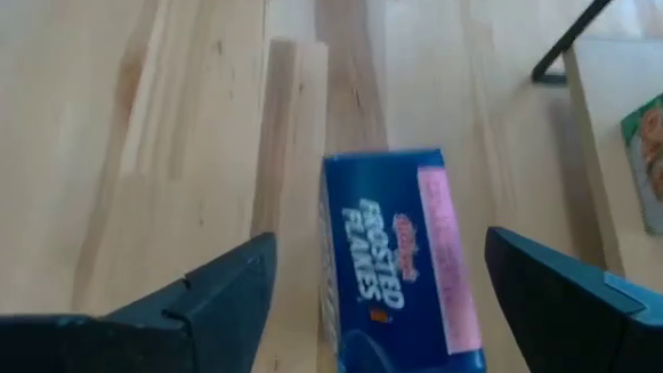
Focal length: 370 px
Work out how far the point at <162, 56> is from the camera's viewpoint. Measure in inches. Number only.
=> 10.6
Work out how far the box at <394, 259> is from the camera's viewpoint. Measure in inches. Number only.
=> 4.3
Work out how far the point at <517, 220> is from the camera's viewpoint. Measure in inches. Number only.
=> 9.6
